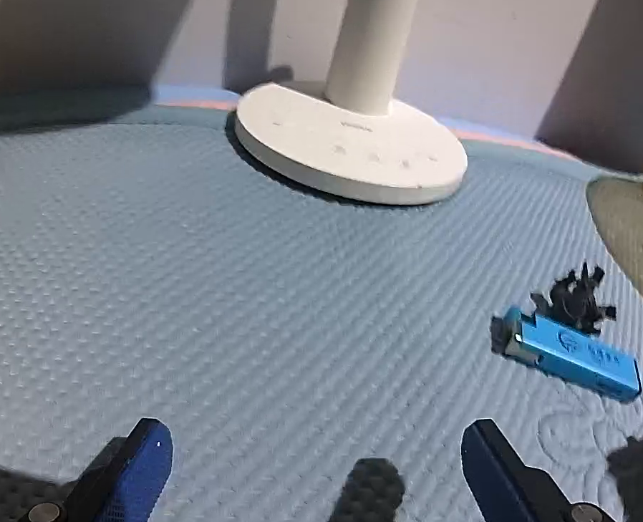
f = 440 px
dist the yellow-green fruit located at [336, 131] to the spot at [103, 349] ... yellow-green fruit not visible
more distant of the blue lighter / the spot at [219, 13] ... the spot at [219, 13]
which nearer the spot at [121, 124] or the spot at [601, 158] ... the spot at [121, 124]
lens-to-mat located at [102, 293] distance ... 0.162 meters
